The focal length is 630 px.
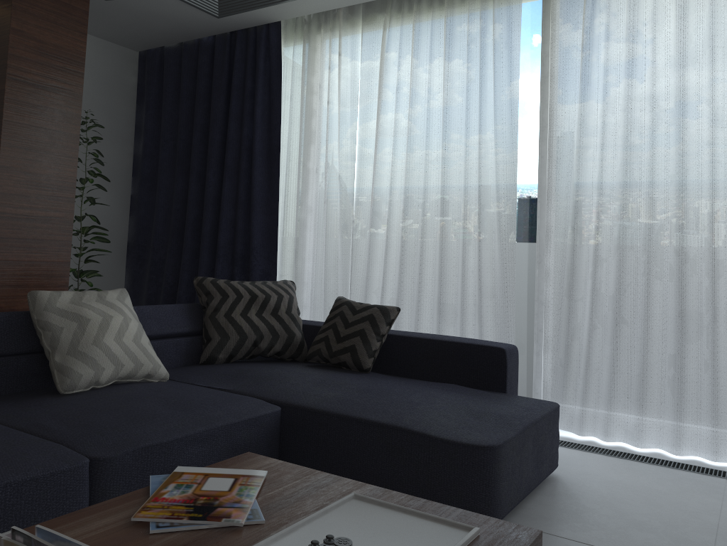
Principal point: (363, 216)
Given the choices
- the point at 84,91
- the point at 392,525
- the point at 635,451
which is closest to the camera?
the point at 392,525

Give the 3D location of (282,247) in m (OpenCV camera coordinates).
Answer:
(-0.57, 0.22, 4.44)

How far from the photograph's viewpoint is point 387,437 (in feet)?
7.26

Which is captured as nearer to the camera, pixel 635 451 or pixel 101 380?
pixel 101 380

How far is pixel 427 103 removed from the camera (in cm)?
392

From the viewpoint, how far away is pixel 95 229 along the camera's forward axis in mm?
5006

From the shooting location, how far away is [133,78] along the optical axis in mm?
5304

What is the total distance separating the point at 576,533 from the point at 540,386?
1439mm

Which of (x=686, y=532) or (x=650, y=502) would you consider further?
(x=650, y=502)

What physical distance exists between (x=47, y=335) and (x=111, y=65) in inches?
130

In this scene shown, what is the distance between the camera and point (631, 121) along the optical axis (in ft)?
10.5

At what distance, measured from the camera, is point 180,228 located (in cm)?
495

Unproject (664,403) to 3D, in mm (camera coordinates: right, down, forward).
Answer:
(1472, 912, 3070)

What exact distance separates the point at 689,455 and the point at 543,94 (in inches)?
79.1

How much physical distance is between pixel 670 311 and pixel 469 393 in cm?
115

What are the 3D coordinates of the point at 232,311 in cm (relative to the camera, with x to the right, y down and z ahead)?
(-68, 49, 326)

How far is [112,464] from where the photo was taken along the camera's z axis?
5.87 ft

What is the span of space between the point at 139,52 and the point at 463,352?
3939 millimetres

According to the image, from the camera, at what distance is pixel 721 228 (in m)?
2.99

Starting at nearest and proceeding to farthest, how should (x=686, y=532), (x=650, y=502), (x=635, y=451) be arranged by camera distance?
(x=686, y=532)
(x=650, y=502)
(x=635, y=451)

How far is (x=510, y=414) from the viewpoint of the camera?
2.42 m

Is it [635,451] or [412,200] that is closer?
[635,451]

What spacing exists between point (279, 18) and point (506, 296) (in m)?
2.50
